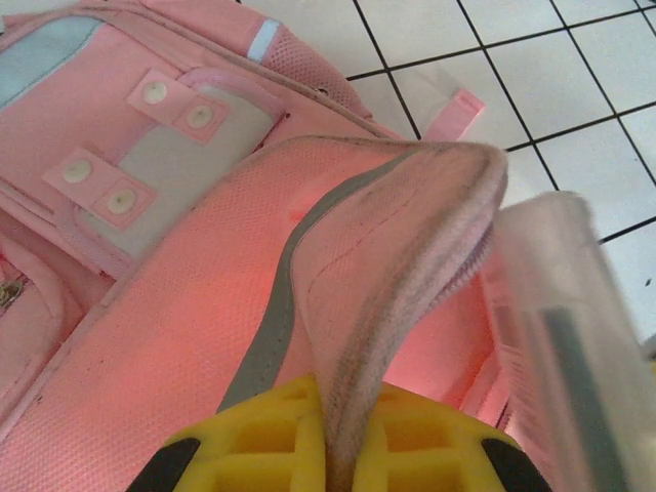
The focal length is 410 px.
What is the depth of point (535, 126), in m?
0.356
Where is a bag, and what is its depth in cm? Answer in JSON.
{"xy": [219, 236], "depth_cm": 19.8}
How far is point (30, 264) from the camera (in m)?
0.226
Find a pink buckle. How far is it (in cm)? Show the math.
Pixel: (165, 99)
Edges: (167, 126), (187, 86)
Size in the image = √((187 − 167)² + (126 − 86)²) = 45 px
Real size ≈ 2.9 cm
Distance from the camera = focal length × real size ÷ size in the image = 410 × 2.9 ÷ 45 = 26.4 cm
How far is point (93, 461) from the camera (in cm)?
16.6
